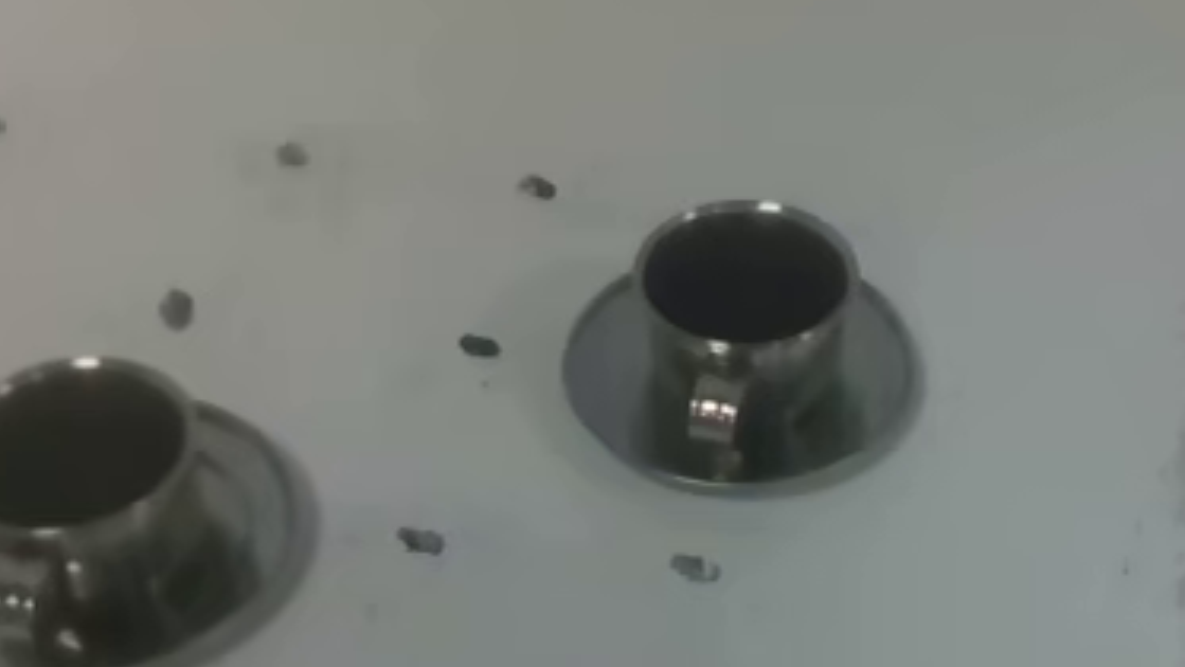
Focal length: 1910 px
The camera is 360 mm above the table.
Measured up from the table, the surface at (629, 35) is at 0 mm.
